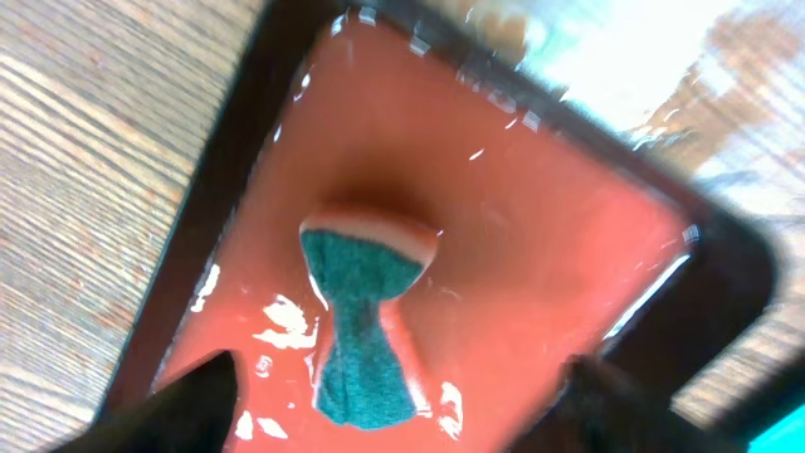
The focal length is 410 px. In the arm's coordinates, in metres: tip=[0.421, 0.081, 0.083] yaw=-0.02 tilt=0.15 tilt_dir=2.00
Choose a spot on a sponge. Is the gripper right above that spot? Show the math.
Sponge: pixel (367, 247)
Spot straight below the gripper: (412, 267)
Error right in the image ≈ -0.016 m
Error up in the image ≈ 0.008 m
Image right, in the arm's axes = (cos(yaw), sin(yaw)) = (cos(-0.02), sin(-0.02)) = (1.000, -0.020)
Image up, in the arm's axes = (-sin(yaw), cos(yaw)) = (0.020, 1.000)
Move = error right × image right + error up × image up = -0.016 × (1.000, -0.020) + 0.008 × (0.020, 1.000) = (-0.016, 0.008) m
Goal = tip + move = (0.421, 0.081) + (-0.016, 0.008) = (0.405, 0.089) m
Length of the move = √((-0.016)² + 0.008²) = 0.018 m
Lined up (within 0.02 m)? 0.018 < 0.02, so yes
